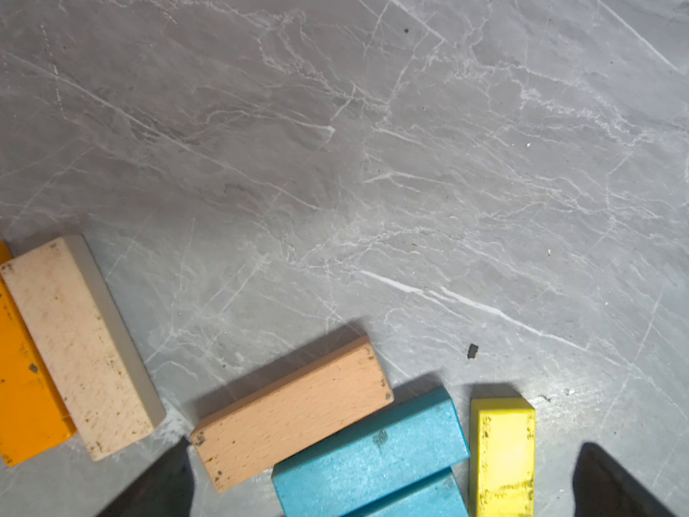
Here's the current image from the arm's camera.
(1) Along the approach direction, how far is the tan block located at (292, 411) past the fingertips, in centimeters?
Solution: 7.3
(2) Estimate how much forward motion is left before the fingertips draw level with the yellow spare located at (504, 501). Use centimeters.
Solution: 6.4
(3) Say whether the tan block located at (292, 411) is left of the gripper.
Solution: yes
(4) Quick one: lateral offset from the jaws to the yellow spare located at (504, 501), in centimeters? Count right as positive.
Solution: 5.7
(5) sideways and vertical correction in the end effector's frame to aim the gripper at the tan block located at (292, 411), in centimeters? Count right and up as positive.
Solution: (-4.3, -6.7)
